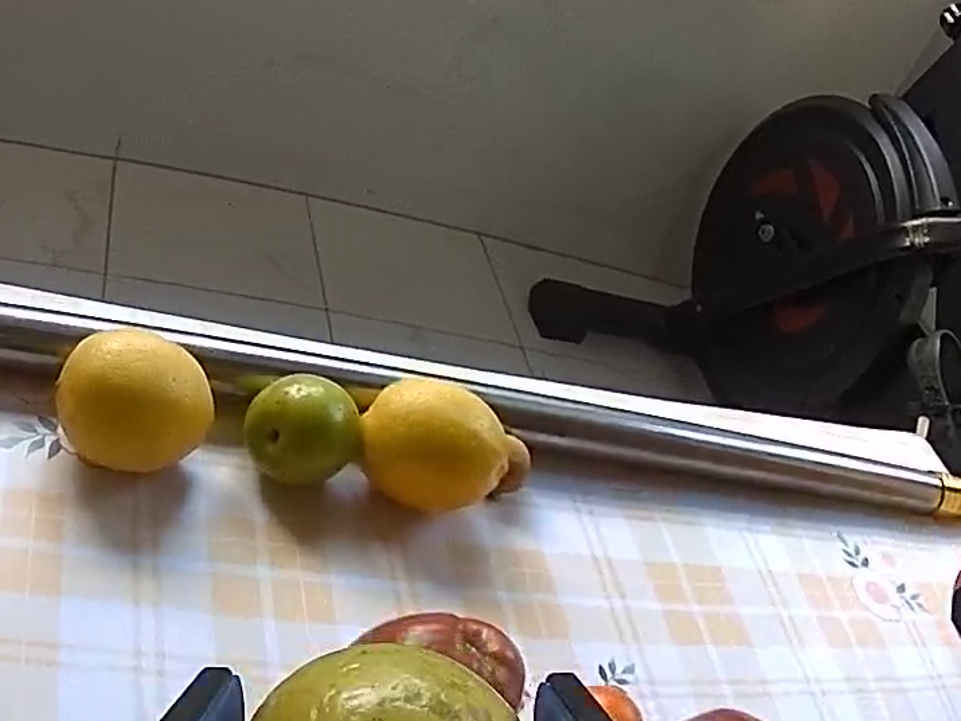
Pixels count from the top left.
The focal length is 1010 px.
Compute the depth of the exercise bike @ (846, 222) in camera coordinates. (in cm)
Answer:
123.5 centimeters
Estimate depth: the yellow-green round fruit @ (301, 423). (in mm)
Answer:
405 millimeters
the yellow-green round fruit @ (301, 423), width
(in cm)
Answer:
4.7 centimeters
